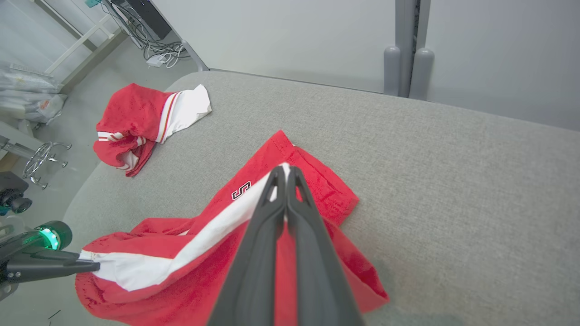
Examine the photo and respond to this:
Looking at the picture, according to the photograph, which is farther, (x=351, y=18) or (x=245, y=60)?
(x=245, y=60)

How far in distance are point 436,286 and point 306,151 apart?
18.7cm

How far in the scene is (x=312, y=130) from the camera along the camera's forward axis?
1.006 ft

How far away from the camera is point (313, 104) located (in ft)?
1.121

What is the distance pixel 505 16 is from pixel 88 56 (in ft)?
10.499

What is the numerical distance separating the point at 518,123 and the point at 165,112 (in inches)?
21.52

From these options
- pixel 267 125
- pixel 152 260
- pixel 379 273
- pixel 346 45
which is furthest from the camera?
pixel 346 45

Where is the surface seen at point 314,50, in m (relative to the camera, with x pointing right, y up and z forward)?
(0.074, 0.326, 0.652)

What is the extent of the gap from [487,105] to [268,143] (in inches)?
20.95

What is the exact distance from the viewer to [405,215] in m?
0.207

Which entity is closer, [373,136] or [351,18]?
[373,136]

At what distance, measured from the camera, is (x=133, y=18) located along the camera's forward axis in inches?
65.90

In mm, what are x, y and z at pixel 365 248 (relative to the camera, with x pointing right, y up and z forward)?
(71, -81, 204)

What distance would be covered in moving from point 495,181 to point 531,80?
376 millimetres

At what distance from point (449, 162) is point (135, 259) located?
33.2 cm

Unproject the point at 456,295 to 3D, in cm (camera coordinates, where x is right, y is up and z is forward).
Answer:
(12.9, -10.4, 16.5)

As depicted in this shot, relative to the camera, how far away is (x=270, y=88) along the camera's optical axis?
412mm

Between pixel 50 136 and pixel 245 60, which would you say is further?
pixel 50 136

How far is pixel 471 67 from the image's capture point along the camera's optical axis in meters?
0.446

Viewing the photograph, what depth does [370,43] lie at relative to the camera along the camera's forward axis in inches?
20.94

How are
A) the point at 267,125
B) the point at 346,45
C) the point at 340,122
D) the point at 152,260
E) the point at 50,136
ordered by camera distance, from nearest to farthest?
the point at 152,260, the point at 340,122, the point at 267,125, the point at 346,45, the point at 50,136

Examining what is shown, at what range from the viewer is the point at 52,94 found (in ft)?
6.513

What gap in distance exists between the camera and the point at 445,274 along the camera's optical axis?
174 mm
